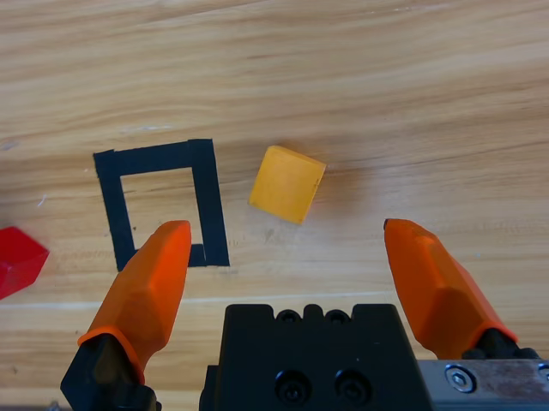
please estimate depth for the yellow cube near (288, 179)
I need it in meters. 0.213
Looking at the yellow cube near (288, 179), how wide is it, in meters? 0.038
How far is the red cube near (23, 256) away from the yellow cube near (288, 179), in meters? 0.236
